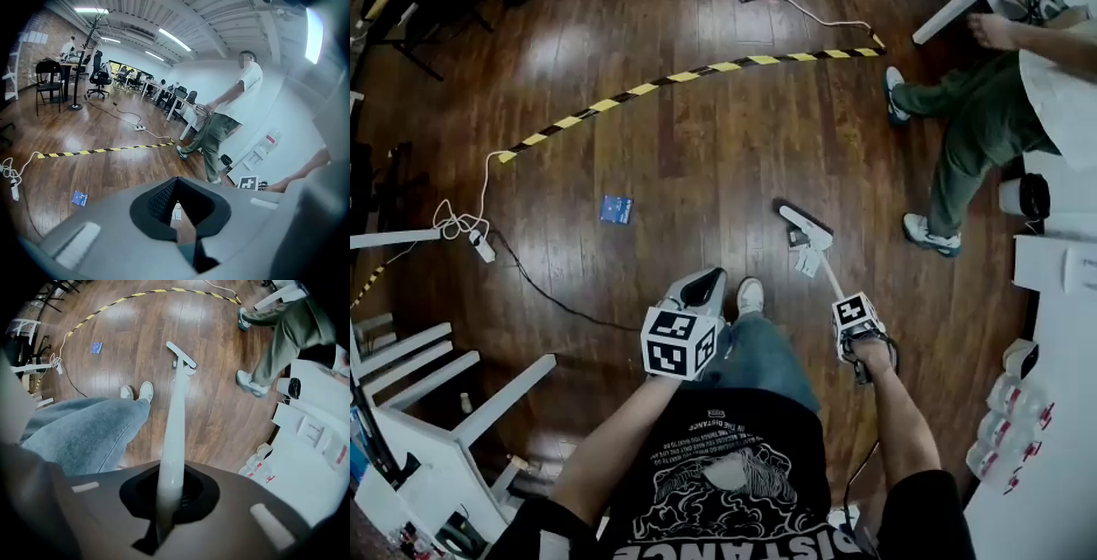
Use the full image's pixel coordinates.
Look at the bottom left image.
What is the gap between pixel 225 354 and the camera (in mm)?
496

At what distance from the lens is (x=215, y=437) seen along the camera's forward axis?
80.1 cm

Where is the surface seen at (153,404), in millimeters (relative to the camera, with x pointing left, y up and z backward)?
(160, 106, -648)

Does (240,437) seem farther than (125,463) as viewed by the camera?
No

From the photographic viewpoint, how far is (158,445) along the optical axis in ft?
2.673

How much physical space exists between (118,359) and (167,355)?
386 mm

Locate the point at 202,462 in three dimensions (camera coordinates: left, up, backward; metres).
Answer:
(-0.368, -0.569, -0.953)

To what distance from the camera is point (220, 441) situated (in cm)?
82.9

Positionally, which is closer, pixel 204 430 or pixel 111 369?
pixel 111 369

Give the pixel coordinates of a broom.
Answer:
(176, 417)

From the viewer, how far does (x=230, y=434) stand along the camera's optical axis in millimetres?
799

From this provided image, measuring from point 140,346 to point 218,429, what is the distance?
0.990m

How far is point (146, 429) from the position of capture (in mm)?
733

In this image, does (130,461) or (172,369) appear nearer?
(172,369)

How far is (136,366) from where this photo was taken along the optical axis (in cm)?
52.6

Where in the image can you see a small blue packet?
(97, 346)

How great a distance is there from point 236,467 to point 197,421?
1283 mm

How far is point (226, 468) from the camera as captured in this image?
1.071 meters

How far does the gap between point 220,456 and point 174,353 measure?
1.207 m
